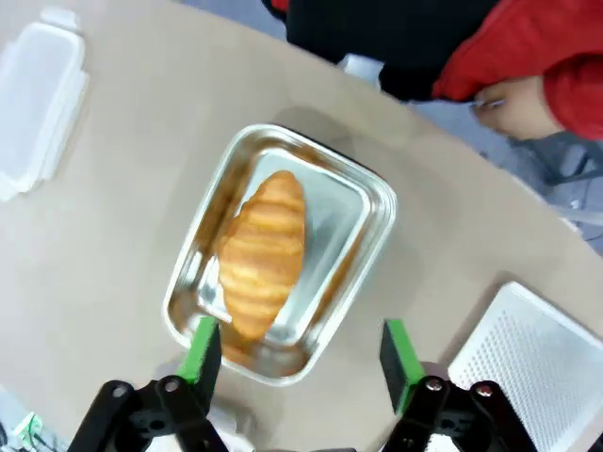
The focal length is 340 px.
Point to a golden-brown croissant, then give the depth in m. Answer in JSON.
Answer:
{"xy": [262, 255], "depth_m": 0.251}

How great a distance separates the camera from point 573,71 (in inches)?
7.47

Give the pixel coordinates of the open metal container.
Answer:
(367, 221)

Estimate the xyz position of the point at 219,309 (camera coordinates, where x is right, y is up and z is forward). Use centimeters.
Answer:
(-7.7, -7.1, 30.3)

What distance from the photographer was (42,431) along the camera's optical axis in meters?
0.50

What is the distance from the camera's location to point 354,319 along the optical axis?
0.996 feet

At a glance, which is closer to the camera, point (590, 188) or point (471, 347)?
point (471, 347)

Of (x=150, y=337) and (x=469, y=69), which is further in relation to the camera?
(x=150, y=337)

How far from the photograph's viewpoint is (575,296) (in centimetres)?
29.0

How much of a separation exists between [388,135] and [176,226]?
203mm

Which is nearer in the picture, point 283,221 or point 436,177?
point 283,221

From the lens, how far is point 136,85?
0.901 feet

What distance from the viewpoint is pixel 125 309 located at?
0.31m

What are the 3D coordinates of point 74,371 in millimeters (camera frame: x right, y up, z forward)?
(-285, -174, 335)

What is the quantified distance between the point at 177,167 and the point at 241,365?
0.18 m

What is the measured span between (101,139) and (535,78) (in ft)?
1.35

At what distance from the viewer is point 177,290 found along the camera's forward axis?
262 mm

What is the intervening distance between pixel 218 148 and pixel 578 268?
1.276ft

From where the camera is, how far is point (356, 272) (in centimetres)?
24.7
